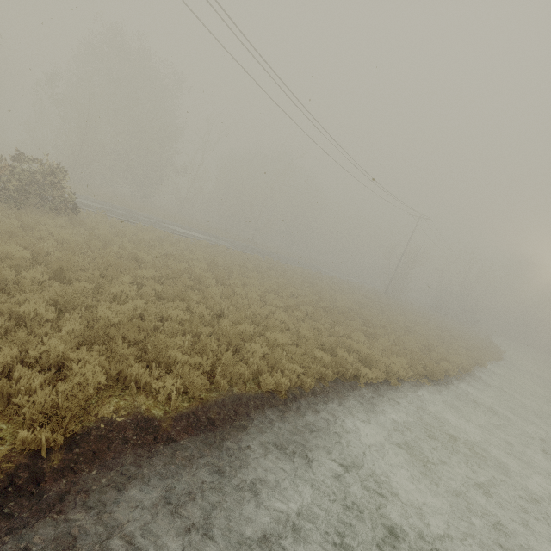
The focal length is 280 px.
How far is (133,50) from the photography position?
96.1 ft

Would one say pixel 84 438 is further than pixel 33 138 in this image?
No

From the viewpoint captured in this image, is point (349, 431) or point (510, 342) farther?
point (510, 342)

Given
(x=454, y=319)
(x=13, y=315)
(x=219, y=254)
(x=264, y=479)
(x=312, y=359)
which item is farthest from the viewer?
(x=454, y=319)

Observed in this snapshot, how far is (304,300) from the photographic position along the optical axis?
16031mm

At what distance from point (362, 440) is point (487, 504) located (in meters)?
2.94

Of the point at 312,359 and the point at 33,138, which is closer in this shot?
the point at 312,359

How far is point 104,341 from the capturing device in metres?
5.86

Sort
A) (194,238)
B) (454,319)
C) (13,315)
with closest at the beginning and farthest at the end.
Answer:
(13,315)
(194,238)
(454,319)

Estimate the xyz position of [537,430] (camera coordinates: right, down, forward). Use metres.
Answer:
(11.00, 6.48, 11.55)

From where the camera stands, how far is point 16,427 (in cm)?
373

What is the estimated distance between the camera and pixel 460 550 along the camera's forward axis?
4719mm

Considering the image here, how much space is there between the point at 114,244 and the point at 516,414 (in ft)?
65.6

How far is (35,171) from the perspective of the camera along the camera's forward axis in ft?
42.9

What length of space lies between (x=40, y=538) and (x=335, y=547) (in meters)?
3.69

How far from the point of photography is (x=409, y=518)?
498 centimetres

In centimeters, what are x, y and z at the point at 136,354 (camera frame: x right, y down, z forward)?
(-282, 160, 559)

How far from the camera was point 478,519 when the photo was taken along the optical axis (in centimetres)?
557

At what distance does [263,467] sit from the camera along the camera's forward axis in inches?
186

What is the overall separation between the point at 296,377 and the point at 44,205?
48.2 feet

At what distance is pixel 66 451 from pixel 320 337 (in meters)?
8.01
